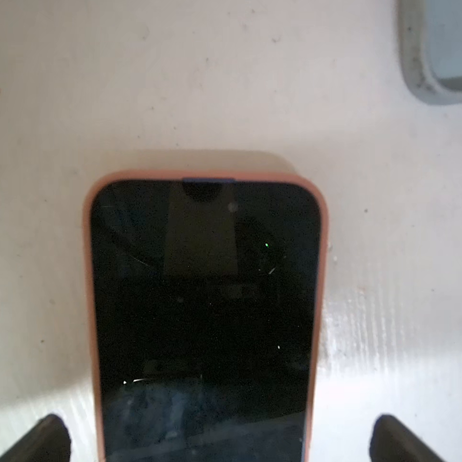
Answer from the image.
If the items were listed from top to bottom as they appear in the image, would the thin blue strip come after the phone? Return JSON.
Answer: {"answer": "no"}
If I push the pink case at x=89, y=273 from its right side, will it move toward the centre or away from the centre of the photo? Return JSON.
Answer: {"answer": "away from the centre"}
